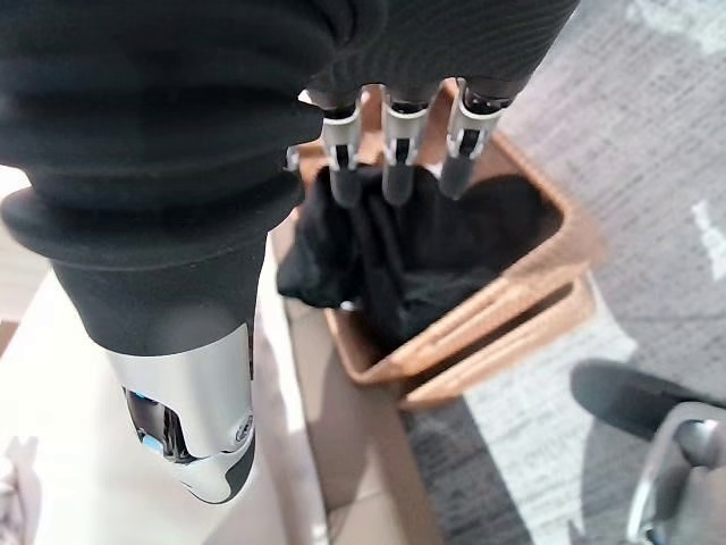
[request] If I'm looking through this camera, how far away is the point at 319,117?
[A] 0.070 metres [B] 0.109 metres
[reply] A
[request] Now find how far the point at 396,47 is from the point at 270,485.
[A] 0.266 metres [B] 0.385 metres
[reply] B
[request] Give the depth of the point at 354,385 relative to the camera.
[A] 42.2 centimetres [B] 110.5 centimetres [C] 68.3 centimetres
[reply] A
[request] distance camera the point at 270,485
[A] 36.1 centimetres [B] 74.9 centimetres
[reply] A
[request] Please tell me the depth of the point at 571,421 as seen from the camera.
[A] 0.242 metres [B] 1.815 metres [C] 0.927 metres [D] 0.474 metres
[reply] D
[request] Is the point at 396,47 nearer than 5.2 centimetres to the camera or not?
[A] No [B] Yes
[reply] A
